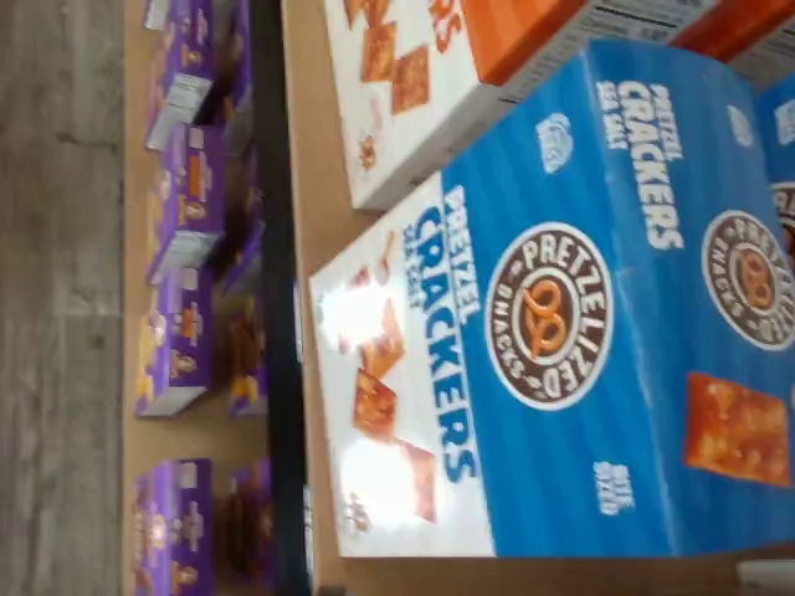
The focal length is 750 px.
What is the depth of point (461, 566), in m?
0.388
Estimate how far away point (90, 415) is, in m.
1.007
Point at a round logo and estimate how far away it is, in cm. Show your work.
Pixel: (550, 292)
Opposite edges: (549, 222), (549, 409)
Size in the image = 409 − 222 = 187 px
True size ≈ 5.6 cm
Depth = focal length × true size / size in the image = 750 × 5.6 / 187 = 22.5 cm
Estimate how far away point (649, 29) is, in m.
0.279
